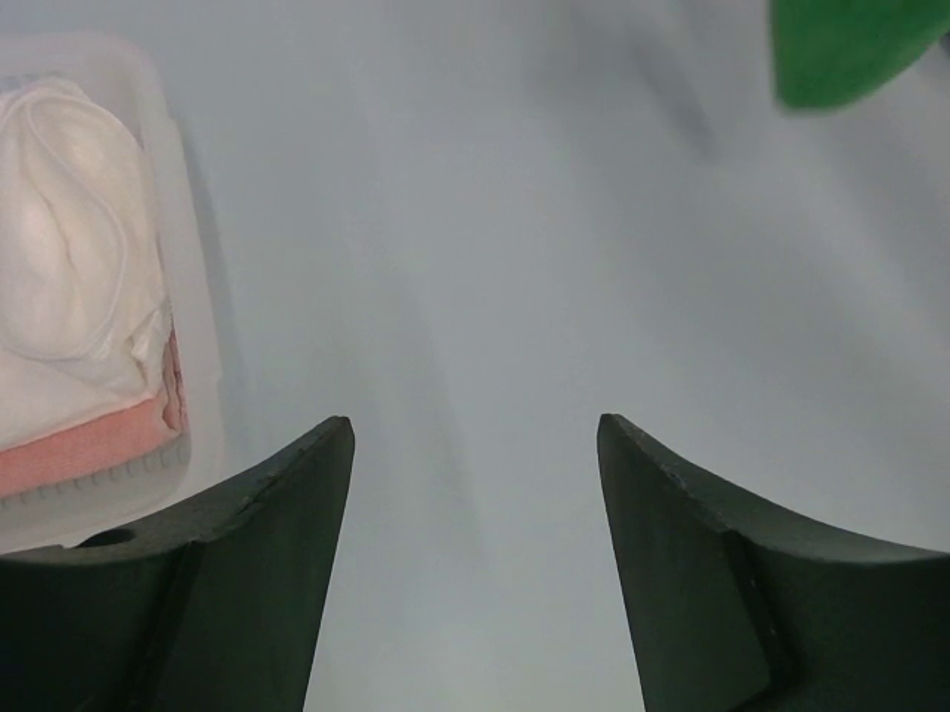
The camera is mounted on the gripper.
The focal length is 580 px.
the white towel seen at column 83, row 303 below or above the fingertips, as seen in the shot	Above.
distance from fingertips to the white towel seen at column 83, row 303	244 mm.
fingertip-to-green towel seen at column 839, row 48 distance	314 mm.
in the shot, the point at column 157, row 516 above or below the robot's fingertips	Below.
